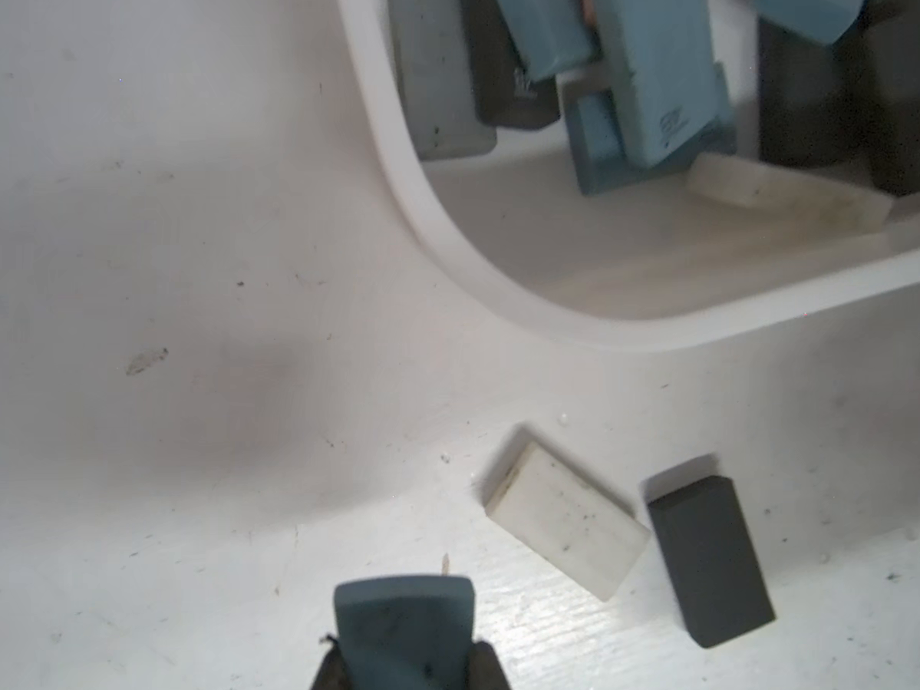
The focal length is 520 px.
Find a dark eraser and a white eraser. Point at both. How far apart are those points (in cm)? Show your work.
Dark eraser: at (701, 528), depth ≈ 15.5 cm
White eraser: at (552, 512), depth ≈ 15.1 cm
Offset in the image plane ≈ 4.6 cm
Depth offset = 15.5 − 15.1 = 0.4 cm
Distance = √(offset in the image plane² + depth offset²) = √(4.6² + 0.4²) = 4.6 cm
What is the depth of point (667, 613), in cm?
16.5
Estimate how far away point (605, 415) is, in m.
0.160
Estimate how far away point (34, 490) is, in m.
0.150
